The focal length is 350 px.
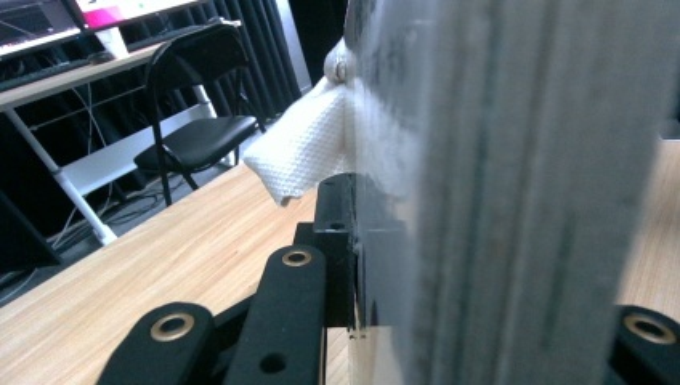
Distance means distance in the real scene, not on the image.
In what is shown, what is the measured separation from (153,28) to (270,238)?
6.198 feet

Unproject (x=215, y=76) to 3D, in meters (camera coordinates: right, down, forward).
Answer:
(-0.416, -0.392, 1.163)

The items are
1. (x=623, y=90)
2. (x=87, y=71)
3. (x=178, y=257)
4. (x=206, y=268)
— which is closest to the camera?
(x=623, y=90)

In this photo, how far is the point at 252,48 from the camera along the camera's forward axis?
234.1 cm

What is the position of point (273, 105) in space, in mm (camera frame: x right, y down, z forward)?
(-492, -652, 2578)

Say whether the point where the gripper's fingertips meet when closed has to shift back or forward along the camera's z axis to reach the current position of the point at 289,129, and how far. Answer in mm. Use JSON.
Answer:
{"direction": "forward", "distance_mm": 79}

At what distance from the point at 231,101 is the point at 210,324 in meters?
2.368

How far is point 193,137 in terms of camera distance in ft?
4.257

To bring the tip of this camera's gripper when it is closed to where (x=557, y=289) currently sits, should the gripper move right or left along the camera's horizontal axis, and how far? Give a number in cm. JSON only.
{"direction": "right", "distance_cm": 2.0}

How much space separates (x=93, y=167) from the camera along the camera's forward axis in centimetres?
160.7

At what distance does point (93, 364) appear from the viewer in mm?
292

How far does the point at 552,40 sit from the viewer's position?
0.133 ft

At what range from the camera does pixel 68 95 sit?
1.605 metres

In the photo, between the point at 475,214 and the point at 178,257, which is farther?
the point at 178,257

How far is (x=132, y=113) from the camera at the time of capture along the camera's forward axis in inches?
72.59

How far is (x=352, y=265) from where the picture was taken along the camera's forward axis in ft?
0.318

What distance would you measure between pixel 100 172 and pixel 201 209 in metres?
1.499

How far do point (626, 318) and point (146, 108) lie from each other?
2.180 metres

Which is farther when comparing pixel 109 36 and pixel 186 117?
pixel 186 117

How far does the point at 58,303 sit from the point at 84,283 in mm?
30

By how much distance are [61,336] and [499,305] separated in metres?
0.419

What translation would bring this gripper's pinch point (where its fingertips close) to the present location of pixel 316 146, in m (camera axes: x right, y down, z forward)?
(-0.022, -0.032, 0.074)

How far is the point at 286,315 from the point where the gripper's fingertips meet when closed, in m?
0.056

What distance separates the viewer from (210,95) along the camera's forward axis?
209.8 cm

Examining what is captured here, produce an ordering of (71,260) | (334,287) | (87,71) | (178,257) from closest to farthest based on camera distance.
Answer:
1. (334,287)
2. (178,257)
3. (87,71)
4. (71,260)

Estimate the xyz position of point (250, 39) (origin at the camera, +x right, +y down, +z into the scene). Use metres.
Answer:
(-0.592, -1.025, 2.313)

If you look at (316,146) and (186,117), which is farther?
(186,117)
